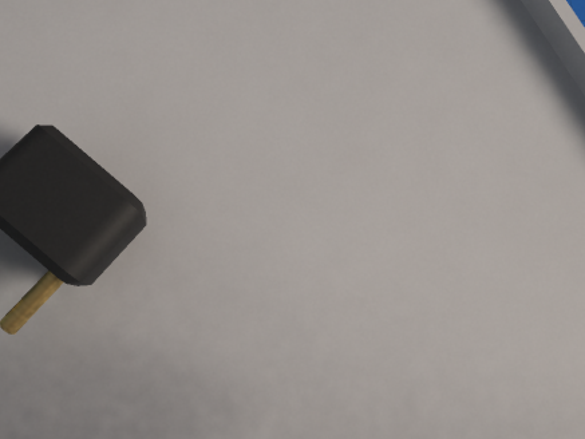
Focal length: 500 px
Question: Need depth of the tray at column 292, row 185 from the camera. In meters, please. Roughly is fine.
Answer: The tray at column 292, row 185 sits 0.14 meters from the camera.

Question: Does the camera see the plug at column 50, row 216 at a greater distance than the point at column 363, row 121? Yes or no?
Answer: No

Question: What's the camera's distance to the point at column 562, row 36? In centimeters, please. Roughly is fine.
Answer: The depth of the point at column 562, row 36 is 16 centimeters.

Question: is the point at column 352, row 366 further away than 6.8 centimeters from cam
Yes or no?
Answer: Yes

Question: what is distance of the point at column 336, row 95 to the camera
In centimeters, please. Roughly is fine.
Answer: The range from the camera to the point at column 336, row 95 is 14 centimeters.

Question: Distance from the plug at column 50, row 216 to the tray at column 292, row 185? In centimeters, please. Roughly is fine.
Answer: In the real scene, the tray at column 292, row 185 and the plug at column 50, row 216 are separated by 6 centimeters, point to point.

